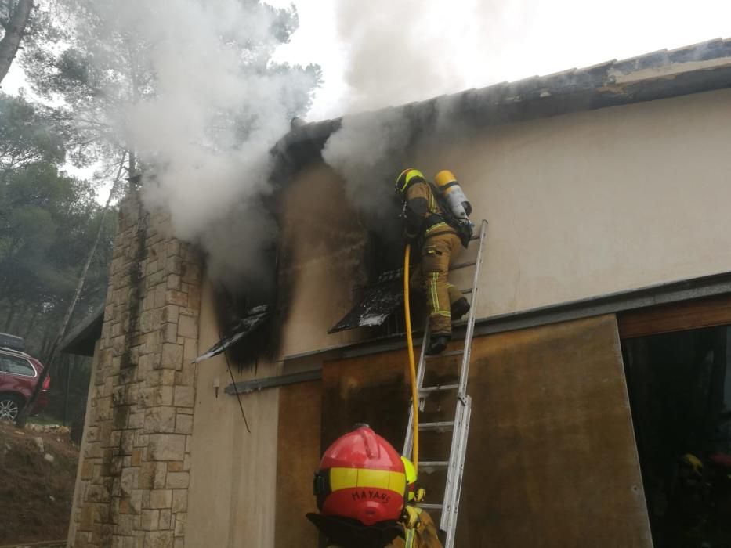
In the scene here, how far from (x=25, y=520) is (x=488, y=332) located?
11061 millimetres

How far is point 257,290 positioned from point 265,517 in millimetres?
2411

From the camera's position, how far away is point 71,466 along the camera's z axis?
13000 mm

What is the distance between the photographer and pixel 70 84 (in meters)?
11.6

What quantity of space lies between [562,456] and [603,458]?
25cm

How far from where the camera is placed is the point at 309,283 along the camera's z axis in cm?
577

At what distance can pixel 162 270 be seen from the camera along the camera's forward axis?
269 inches

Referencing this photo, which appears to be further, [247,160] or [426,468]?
[247,160]

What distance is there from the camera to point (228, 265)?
22.0 ft

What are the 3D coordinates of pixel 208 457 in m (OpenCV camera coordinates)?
(-1.69, 1.98, 6.01)

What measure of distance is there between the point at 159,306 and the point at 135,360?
0.71m

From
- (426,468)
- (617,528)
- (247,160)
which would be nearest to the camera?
(617,528)

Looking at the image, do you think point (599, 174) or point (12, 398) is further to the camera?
point (12, 398)

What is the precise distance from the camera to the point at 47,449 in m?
13.1

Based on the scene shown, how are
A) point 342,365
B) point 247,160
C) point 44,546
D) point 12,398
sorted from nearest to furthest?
point 342,365 < point 247,160 < point 44,546 < point 12,398

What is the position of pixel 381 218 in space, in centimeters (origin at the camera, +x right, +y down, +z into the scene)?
(15, -53, 530)

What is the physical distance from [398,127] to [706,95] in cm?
239

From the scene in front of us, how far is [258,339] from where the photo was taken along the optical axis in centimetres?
601

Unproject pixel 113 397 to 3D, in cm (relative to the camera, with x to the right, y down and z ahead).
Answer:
(-309, 151, 682)

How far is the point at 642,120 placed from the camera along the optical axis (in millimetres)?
4008

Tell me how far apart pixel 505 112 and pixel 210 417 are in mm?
4408

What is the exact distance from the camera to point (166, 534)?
577 centimetres
